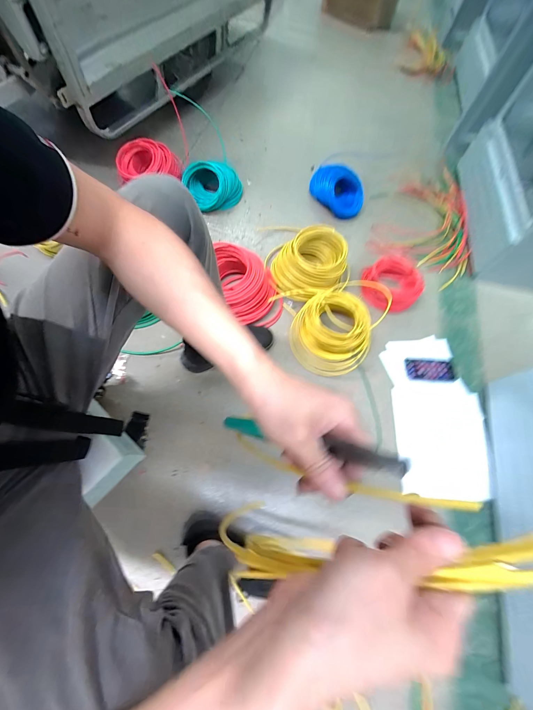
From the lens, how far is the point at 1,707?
7.25 inches

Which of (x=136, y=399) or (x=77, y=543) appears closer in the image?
(x=77, y=543)

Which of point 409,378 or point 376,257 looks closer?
point 409,378

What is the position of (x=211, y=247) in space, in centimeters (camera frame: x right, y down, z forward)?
(-9.5, -18.5, 45.7)

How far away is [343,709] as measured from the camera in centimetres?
52.3

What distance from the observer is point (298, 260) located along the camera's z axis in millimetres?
838

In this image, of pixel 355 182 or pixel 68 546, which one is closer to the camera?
pixel 68 546

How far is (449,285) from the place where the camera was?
0.978 m

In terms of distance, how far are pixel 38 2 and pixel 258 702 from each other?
1257mm

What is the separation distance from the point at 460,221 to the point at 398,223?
355mm

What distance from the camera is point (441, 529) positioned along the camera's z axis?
0.585 ft

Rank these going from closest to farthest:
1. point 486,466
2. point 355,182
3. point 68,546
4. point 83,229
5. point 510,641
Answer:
point 83,229 → point 68,546 → point 510,641 → point 486,466 → point 355,182

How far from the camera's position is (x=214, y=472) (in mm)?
680

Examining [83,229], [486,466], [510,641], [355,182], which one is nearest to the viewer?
[83,229]

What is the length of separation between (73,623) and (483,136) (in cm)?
188.2

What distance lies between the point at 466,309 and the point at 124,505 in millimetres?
1199

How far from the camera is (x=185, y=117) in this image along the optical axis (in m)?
1.069

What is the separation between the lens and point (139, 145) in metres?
0.897

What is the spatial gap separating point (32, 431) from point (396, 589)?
45.7 cm

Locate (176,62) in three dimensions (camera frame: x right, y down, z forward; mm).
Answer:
(-379, -1227, 1112)

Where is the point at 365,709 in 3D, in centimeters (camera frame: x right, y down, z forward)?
(19.6, 70.3, 52.5)

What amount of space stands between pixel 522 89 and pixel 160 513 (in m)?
1.968

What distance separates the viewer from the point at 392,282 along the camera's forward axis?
2.910 ft
